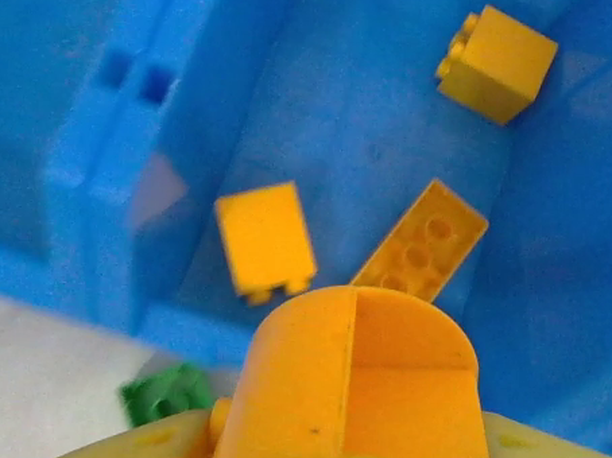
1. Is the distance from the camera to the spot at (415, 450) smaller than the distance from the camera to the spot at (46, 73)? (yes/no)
yes
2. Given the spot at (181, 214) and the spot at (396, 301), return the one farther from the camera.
the spot at (181, 214)
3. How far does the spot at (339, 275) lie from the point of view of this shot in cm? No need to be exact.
approx. 24 cm
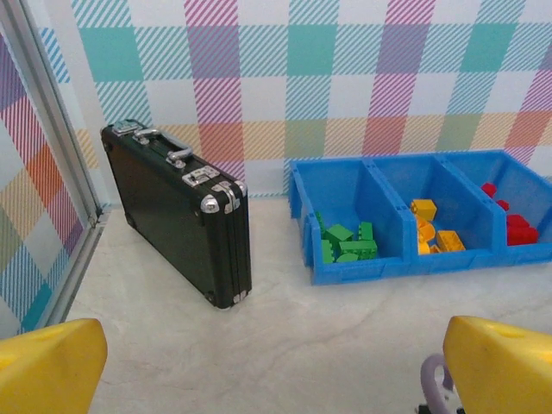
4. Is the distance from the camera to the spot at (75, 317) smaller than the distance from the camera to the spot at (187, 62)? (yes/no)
yes
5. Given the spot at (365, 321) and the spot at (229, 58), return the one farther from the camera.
the spot at (229, 58)
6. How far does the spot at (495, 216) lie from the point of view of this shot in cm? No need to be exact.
approx. 54 cm
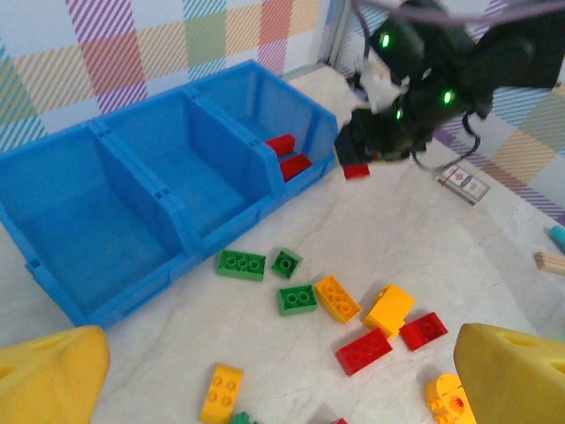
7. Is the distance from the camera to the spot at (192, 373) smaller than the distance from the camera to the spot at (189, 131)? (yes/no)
yes
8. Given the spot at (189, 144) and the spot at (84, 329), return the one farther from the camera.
the spot at (189, 144)
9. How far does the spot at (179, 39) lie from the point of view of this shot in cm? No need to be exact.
approx. 60 cm
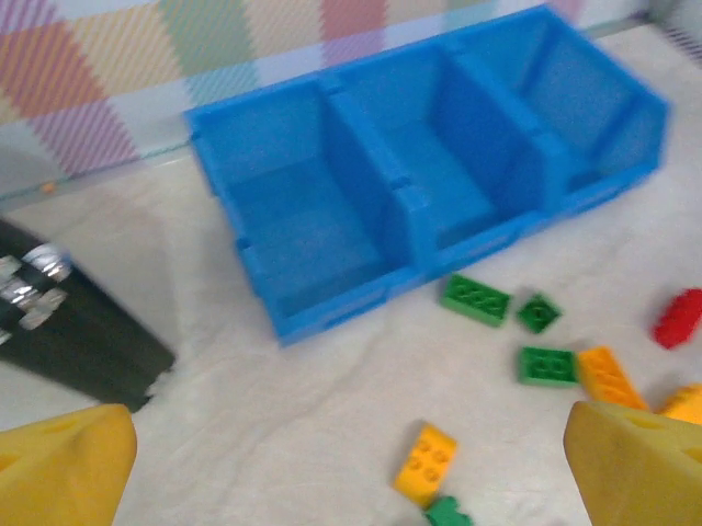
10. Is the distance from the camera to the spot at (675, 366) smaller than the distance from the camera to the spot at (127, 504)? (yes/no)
no
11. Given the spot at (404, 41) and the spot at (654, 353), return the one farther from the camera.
the spot at (404, 41)
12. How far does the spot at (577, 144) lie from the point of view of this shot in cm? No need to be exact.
approx. 55 cm
